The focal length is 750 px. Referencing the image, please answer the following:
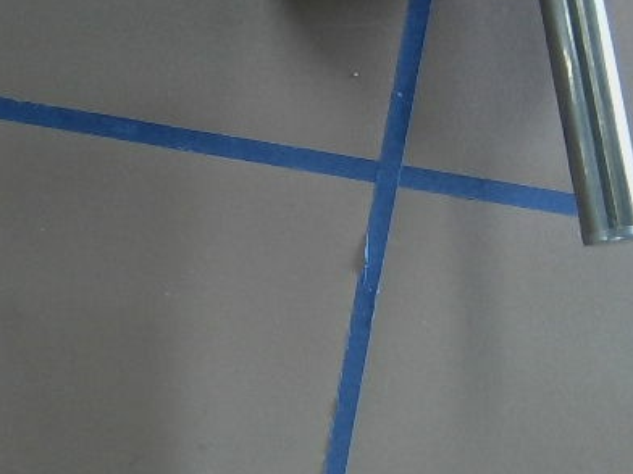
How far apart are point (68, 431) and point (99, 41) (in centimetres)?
18.0

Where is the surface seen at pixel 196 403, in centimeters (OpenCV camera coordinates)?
(-5.6, 7.8, 34.1)

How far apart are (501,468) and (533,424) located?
0.083 feet

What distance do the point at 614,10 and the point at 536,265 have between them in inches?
4.77

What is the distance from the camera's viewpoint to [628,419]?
358 mm

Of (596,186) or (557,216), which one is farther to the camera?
(557,216)

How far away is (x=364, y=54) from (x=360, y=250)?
0.294ft

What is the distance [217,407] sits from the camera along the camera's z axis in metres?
0.342

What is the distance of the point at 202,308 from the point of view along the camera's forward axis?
13.43 inches

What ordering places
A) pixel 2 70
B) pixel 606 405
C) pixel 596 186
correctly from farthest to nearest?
pixel 606 405
pixel 2 70
pixel 596 186

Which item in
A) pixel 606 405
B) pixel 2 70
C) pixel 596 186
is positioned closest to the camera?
pixel 596 186

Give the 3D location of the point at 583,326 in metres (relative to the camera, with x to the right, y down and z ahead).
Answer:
(0.124, 0.042, 0.356)

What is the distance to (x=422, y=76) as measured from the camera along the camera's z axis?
1.144 ft

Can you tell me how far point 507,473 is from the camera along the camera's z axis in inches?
13.92

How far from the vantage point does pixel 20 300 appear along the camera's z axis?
33.5 cm

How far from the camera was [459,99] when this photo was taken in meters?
0.350

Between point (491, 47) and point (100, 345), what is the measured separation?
0.740ft

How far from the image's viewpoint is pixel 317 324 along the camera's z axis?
345 mm

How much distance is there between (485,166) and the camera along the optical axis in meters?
0.352

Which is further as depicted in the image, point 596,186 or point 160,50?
point 160,50

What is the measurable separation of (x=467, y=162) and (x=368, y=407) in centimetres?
12.2

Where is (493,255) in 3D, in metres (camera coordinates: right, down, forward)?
(0.081, 0.009, 0.352)

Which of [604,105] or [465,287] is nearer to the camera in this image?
[604,105]
